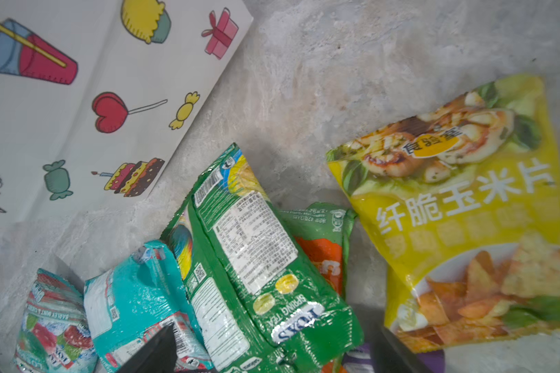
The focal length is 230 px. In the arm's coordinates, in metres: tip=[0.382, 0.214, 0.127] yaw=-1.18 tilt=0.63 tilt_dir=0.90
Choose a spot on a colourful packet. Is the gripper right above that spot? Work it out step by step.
Colourful packet: pixel (277, 322)
Where the gripper would land: (303, 296)
Error right in the image ≈ -0.020 m
Error up in the image ≈ -0.019 m
Image right, in the arm's axes = (cos(yaw), sin(yaw)) = (cos(-1.18), sin(-1.18)) = (0.381, -0.925)
Image up, in the arm's axes = (-sin(yaw), cos(yaw)) = (0.925, 0.381)
Move = error right × image right + error up × image up = -0.020 × (0.381, -0.925) + (-0.019) × (0.925, 0.381) = (-0.025, 0.011) m
Target = tip + move = (0.382, 0.214) + (-0.025, 0.011) = (0.357, 0.225) m
Length of the move = √((-0.025)² + 0.011²) = 0.027 m
Lined up (within 0.02 m)? 0.027 ≥ 0.02, so no
